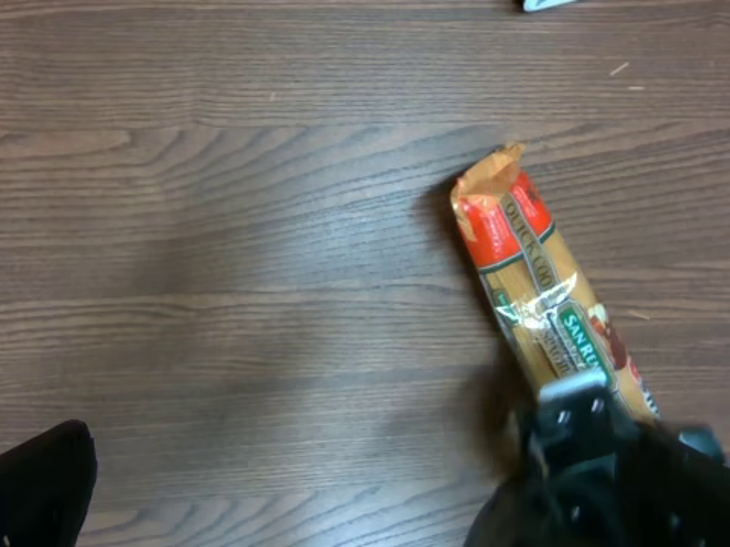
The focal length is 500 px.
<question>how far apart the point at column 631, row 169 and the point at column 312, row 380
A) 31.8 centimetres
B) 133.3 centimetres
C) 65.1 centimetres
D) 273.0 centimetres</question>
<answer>A</answer>
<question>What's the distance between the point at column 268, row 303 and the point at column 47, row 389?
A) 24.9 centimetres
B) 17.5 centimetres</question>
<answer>B</answer>
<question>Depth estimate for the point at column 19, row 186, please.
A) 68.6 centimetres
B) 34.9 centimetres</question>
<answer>B</answer>
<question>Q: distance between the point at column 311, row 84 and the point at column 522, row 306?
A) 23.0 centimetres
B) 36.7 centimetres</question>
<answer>A</answer>
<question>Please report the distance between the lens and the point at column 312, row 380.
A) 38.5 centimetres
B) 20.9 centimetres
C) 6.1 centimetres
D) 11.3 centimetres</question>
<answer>A</answer>
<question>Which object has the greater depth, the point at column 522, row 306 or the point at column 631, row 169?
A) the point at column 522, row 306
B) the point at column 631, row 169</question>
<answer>B</answer>
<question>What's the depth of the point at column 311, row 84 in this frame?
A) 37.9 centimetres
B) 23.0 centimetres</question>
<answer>A</answer>
